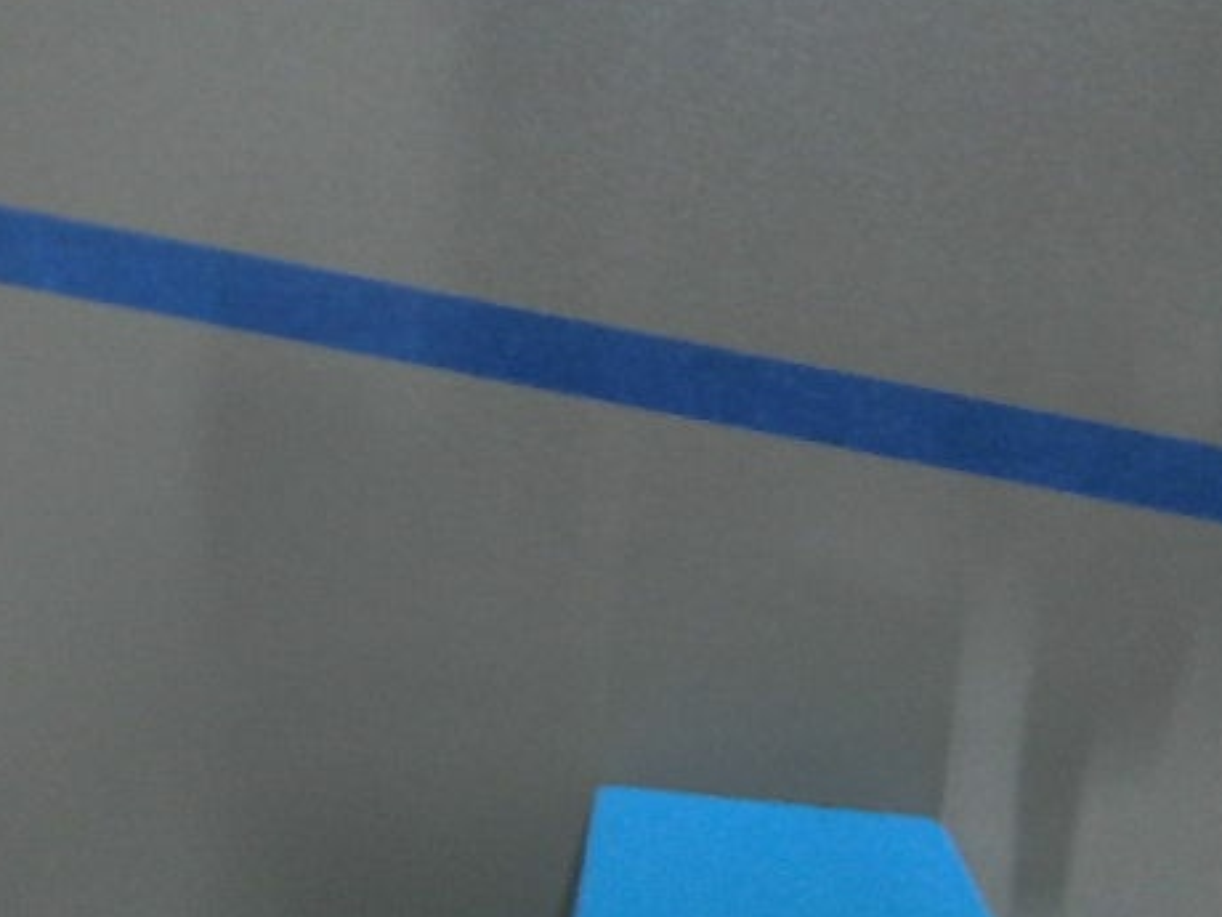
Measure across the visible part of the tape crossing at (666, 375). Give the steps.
Physical size ≈ 1.0 cm
Opposite edges: (659, 411), (674, 338)
Size in pixels = √((674 − 659)² + (411 − 338)²) = 75 px
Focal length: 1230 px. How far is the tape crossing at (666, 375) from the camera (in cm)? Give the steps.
Distance = focal length × physical size ÷ size in pixels = 1230 × 1.0 ÷ 75 = 16.4 cm
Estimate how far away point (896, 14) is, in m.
0.158
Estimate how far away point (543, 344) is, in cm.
16.4
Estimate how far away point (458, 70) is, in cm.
15.8
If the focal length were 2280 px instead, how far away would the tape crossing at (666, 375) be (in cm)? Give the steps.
Distance = focal length × physical size ÷ size in pixels = 2280 × 1.0 ÷ 75 = 30.4 cm
